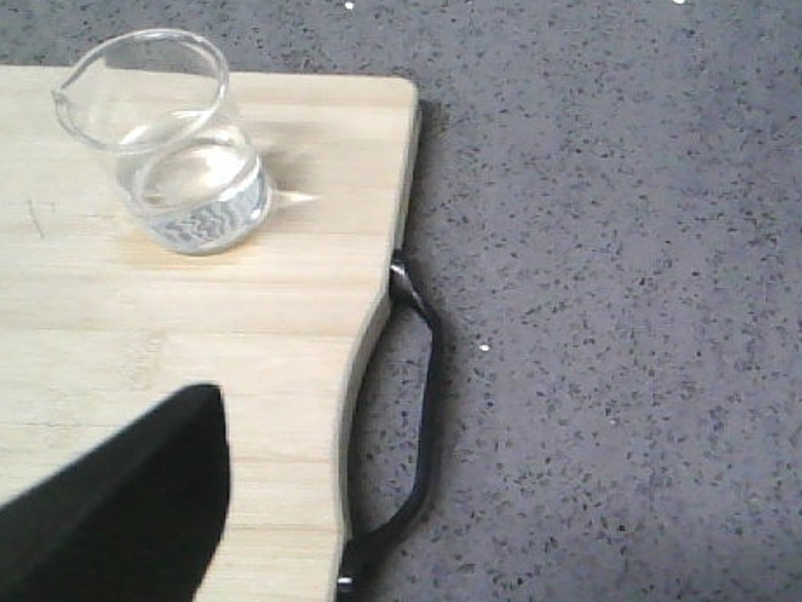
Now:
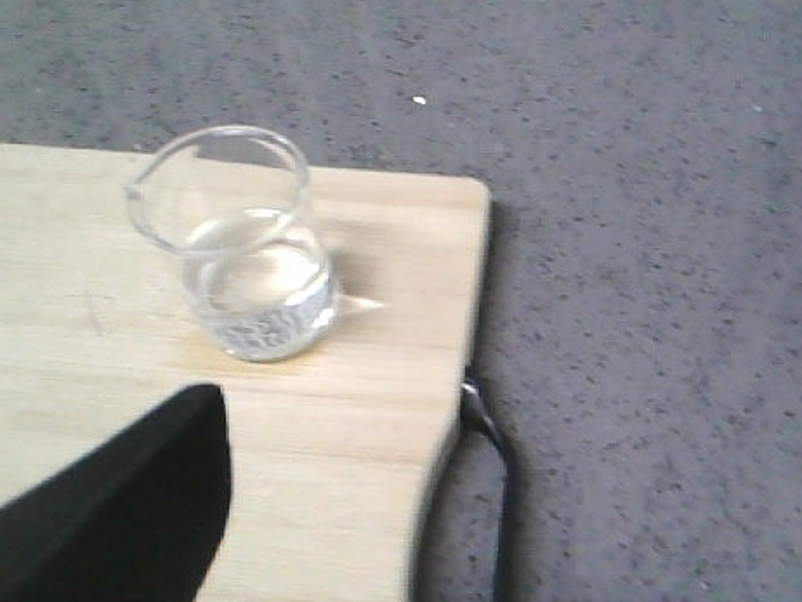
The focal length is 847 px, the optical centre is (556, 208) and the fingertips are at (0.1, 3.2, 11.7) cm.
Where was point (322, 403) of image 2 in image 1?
[258, 288]
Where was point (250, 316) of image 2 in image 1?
[185, 213]
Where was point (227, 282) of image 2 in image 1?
[160, 182]
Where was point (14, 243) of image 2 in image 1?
out of view
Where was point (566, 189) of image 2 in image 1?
[493, 85]
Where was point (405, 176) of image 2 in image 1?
[336, 78]
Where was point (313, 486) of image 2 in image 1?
[252, 360]
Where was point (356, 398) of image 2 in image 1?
[291, 282]
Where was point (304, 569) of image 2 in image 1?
[246, 431]
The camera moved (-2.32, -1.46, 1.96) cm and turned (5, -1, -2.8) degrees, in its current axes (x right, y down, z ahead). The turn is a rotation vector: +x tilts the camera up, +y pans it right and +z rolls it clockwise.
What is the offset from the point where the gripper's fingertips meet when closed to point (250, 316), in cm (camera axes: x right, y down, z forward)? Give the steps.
Match in image 1: (185, 213)
Lens distortion: small
Without the rotation = (185, 213) rotated by (-5, 1, 2.8) degrees = (200, 269)
Disparity in x = 200 - 250 = -50 px
Pixels from centre = 200 - 556 = -356 px
Depth = (focal length * move right - pixels from centre * move ahead) / disparity = (847 * (-2.32) - (-356) * 1.96) / (-50) = (-1965.04 - (-697.76)) / (-50) = -1267.28 / (-50) = 25.3 cm
Right of the camera = (x - centre x) * depth / focal length = (250 - 556) * 25.3 / 847 = -9.1 cm
Down from the camera = (y - centre y) * depth / focal length = (316 - 208) * 25.3 / 847 = 3.2 cm
Offset = (right, down, depth) - fingertips = (-9.1, 3.2, 25.3) - (0.1, 3.2, 11.7) = (-9.2, 0.0, 13.6) cm
Between the fingers? no
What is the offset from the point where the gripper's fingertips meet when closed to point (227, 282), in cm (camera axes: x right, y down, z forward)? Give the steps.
Match in image 1: (160, 182)
Lens distortion: small
Without the rotation = (160, 182) rotated by (-5, 1, 2.8) degrees = (178, 237)
Disparity in x = 178 - 227 = -49 px
Pixels from centre = 178 - 556 = -378 px
Depth = (focal length * move right - pixels from centre * move ahead) / disparity = (847 * (-2.32) - (-378) * 1.96) / (-49) = (-1965.04 - (-740.88)) / (-49) = -1224.16 / (-49) = 25.0 cm
Right of the camera = (x - centre x) * depth / focal length = (227 - 556) * 25.0 / 847 = -9.7 cm
Down from the camera = (y - centre y) * depth / focal length = (282 - 208) * 25.0 / 847 = 2.2 cm
Offset = (right, down, depth) - fingertips = (-9.7, 2.2, 25.0) - (0.1, 3.2, 11.7) = (-9.8, -1.0, 13.3) cm
Between the fingers? no
